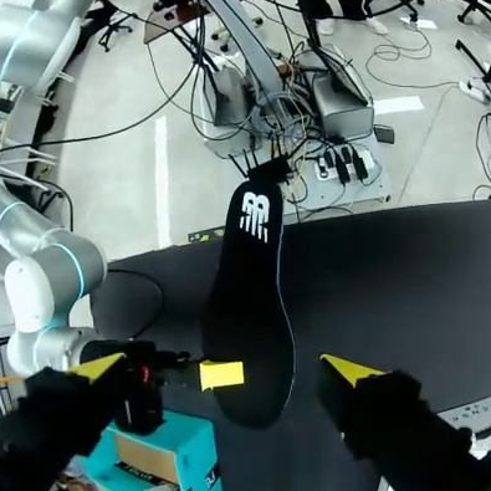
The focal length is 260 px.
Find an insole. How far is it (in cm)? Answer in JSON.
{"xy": [245, 322], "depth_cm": 24.2}
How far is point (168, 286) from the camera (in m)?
0.609
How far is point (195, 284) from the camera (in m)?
0.575
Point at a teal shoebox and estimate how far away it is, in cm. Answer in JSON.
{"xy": [177, 456], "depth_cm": 40.2}
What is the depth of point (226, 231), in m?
0.275
